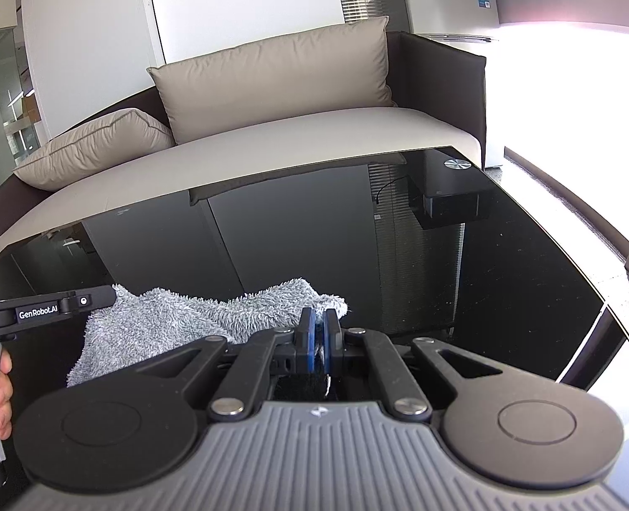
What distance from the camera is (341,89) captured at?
102.9 cm

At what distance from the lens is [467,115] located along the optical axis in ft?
2.17

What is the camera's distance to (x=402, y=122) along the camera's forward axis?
0.78 metres

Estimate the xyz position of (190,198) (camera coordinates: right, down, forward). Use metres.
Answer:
(-0.198, -0.089, 0.465)

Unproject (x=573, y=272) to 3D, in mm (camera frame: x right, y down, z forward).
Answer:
(210, 16, 188)

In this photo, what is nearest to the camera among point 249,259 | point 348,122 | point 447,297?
point 447,297

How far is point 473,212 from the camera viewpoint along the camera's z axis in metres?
0.29

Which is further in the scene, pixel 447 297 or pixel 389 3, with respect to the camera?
pixel 389 3

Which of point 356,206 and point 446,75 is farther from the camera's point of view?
point 446,75

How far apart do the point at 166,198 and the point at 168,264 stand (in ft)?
0.79

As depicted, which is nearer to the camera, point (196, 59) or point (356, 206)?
point (356, 206)

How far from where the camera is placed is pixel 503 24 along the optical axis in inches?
36.39

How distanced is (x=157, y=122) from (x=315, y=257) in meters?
1.27

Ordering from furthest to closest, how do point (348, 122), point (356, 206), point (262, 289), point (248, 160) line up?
point (348, 122) > point (248, 160) > point (356, 206) > point (262, 289)

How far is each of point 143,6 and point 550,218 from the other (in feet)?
7.02

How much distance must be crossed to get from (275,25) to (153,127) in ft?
2.37

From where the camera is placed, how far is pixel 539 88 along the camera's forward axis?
944 millimetres

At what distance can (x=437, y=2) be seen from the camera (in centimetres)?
92.9

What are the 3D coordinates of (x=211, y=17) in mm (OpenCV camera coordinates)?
(-498, -1125, 1100)

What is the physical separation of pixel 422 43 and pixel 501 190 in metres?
0.80

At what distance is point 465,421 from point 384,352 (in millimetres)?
35

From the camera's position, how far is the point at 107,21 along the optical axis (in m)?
1.01

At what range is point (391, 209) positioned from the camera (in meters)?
0.32
